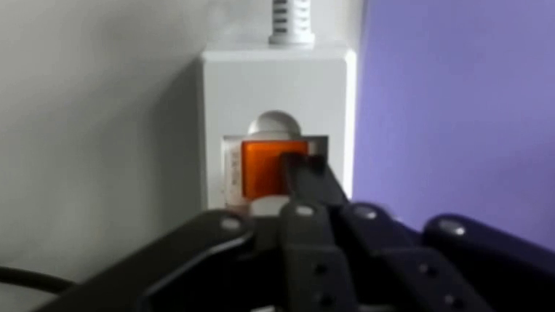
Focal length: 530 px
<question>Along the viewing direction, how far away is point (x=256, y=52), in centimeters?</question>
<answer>Approx. 16.1 cm.</answer>
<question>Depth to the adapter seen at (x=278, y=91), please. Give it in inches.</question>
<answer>Approx. 6.4 in.</answer>
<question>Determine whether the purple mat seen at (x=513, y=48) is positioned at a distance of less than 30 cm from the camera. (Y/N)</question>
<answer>Y.</answer>
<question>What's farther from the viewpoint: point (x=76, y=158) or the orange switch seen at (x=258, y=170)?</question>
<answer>Point (x=76, y=158).</answer>
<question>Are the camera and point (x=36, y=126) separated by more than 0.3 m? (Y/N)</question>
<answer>N.</answer>
